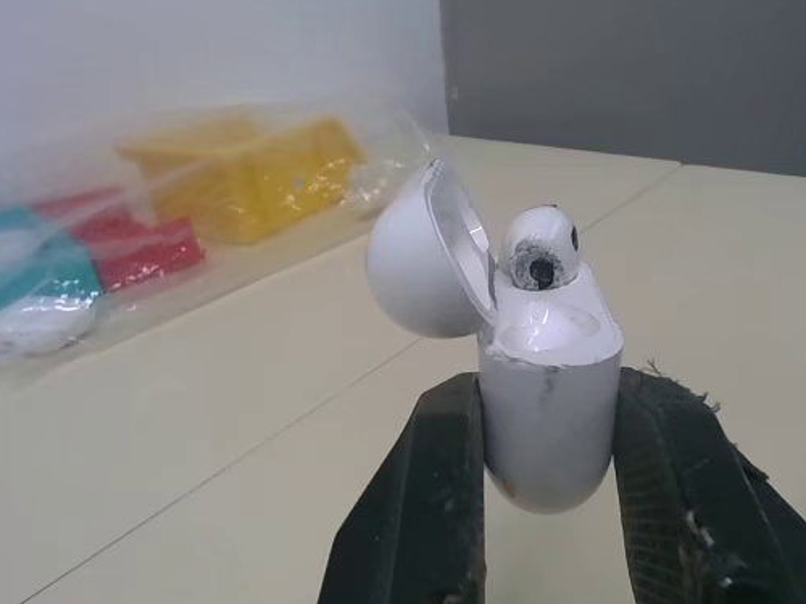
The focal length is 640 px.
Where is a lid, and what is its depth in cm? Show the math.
Location: (429, 263)
Endpoints: (398, 197), (463, 335)
Apparent span = sqrt((463 - 398)^2 + (335 - 197)^2) = 153 px
Real span: about 2.0 cm
Depth = focal length * real span / apparent span = 640 * 2.0 / 153 = 8.4 cm
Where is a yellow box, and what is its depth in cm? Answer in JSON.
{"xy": [244, 179], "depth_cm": 46.8}
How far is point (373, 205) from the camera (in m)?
0.541
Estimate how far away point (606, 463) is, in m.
0.092
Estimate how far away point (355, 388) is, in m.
0.317
